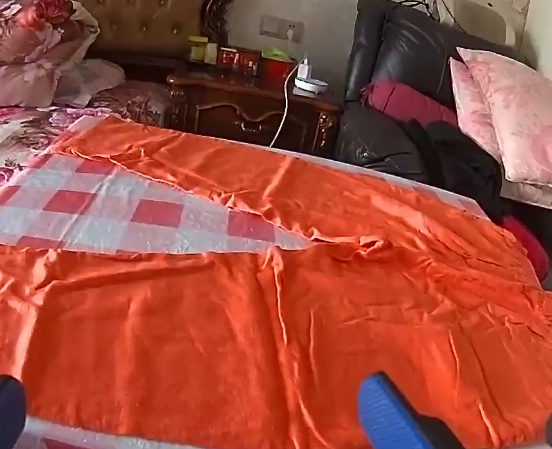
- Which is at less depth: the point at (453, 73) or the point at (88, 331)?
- The point at (88, 331).
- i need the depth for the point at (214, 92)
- Roughly 125.9cm.
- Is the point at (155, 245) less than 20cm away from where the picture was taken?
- No.
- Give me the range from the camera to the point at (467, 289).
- Roughly 48.3cm.
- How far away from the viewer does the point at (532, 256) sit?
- Roughly 83.4cm.
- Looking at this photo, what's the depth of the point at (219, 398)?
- Roughly 28.8cm.
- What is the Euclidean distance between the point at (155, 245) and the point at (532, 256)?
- Roughly 85.8cm.
